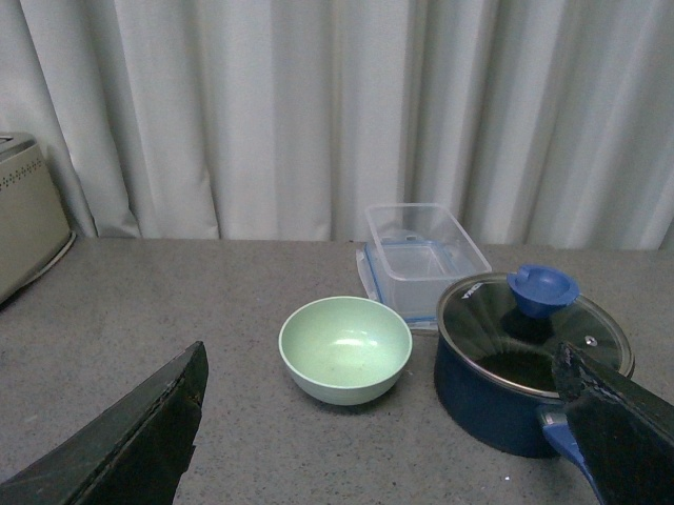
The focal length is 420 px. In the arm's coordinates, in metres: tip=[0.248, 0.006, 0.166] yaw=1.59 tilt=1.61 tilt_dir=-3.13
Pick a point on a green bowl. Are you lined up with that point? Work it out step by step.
Green bowl: pixel (344, 348)
Going straight down, the gripper lands: below the picture
Offset right in the picture ≈ -0.004 m
Offset up in the picture ≈ 0.293 m
Picture right, in the arm's axes = (cos(yaw), sin(yaw)) = (cos(1.59), sin(1.59)) = (-0.019, 1.000)
Picture up, in the arm's axes = (-sin(yaw), cos(yaw)) = (-1.000, -0.019)
Move = offset right * picture right + offset up * picture up = -0.004 * (-0.019, 1.000) + 0.293 * (-1.000, -0.019) = (-0.293, -0.010) m
New position = tip + move = (0.248, 0.006) + (-0.293, -0.010) = (-0.045, -0.004) m
Length of the move = sqrt((-0.293)^2 + (-0.010)^2) = 0.293 m
Lined up (within 0.02 m)? 0.293 >= 0.02, so no
